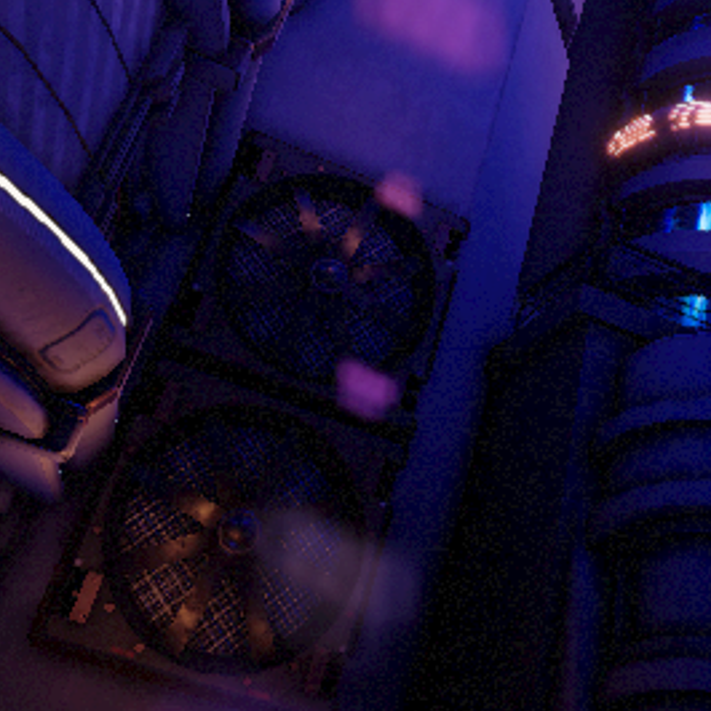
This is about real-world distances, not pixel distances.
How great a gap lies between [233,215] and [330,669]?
7.17 m

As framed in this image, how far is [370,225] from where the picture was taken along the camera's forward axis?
47.7 feet

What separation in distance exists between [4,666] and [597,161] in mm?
21536

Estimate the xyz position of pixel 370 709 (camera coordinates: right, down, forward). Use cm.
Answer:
(25, 556, 1418)

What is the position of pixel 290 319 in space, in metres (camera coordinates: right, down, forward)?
(-1.03, -0.62, 13.68)

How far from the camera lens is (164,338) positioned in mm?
13138

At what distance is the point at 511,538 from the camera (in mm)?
14042

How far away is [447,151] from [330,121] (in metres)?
2.38

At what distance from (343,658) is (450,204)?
812 centimetres

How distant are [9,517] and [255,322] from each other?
14.8 ft

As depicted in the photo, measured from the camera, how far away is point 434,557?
15977 millimetres

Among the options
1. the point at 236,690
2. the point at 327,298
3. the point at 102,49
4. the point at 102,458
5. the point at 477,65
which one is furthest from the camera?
the point at 477,65

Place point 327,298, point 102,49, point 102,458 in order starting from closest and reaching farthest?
point 102,49 → point 102,458 → point 327,298

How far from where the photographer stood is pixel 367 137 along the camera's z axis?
52.3ft

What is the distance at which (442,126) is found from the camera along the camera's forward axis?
16472 millimetres

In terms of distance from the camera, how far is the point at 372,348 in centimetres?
1428

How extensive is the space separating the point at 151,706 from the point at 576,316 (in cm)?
865

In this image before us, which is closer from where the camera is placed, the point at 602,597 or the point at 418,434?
the point at 602,597

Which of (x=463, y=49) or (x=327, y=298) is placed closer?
(x=327, y=298)

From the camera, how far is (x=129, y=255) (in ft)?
44.4

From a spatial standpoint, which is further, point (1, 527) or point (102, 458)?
point (102, 458)

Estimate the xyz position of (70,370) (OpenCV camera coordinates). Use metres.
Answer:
(-2.52, 0.10, 7.73)

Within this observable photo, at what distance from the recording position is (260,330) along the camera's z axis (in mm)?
13853
